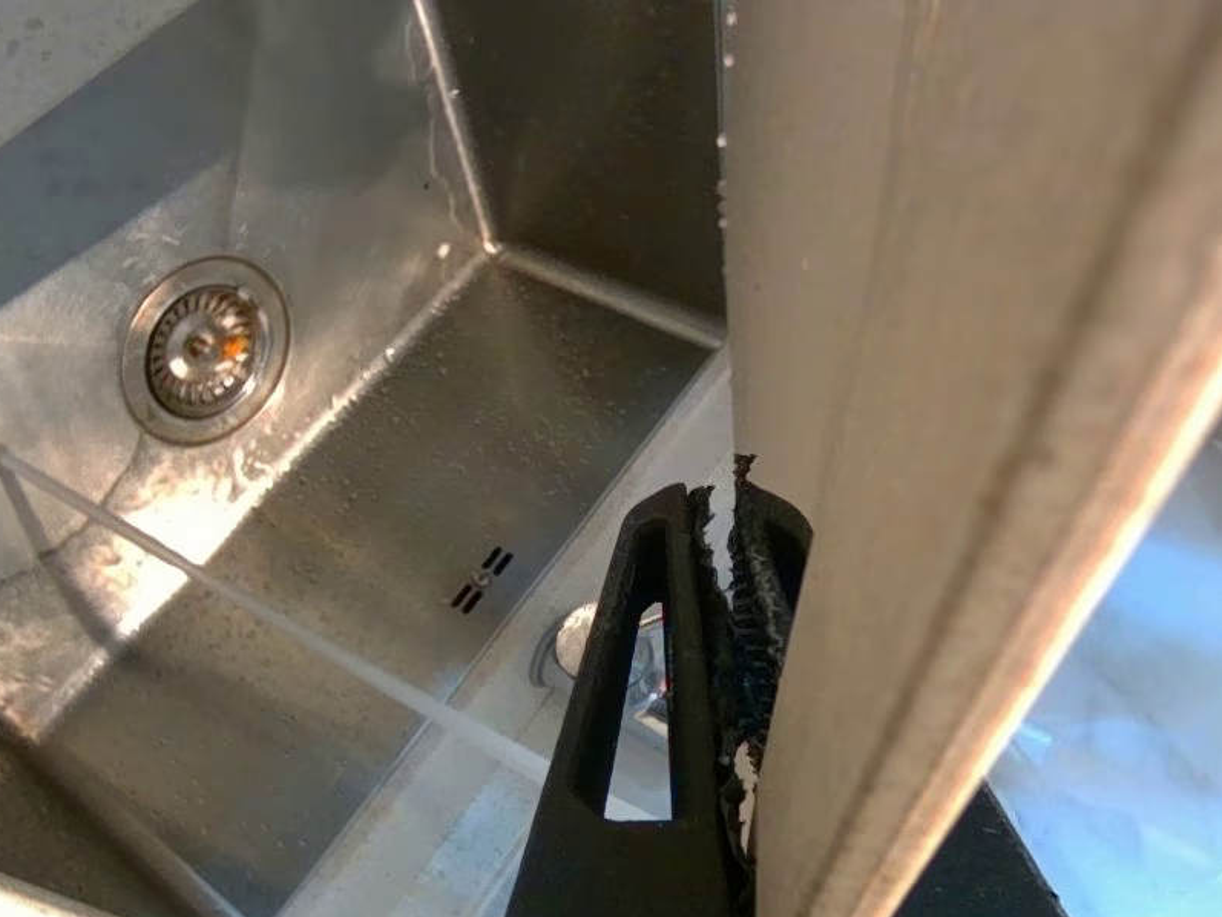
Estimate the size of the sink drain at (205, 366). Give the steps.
Physical size ≈ 11.1 cm
Opposite edges: (205, 259), (205, 440)
Size in the image = 440 - 259 = 181 px
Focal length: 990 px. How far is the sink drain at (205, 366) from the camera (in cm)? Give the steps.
Depth = focal length × physical size / size in the image = 990 × 11.1 / 181 = 60.7 cm
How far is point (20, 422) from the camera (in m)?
0.510
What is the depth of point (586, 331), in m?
0.725
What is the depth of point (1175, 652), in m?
0.669
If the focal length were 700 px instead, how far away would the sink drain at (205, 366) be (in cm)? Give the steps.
Depth = focal length × physical size / size in the image = 700 × 11.1 / 181 = 42.9 cm
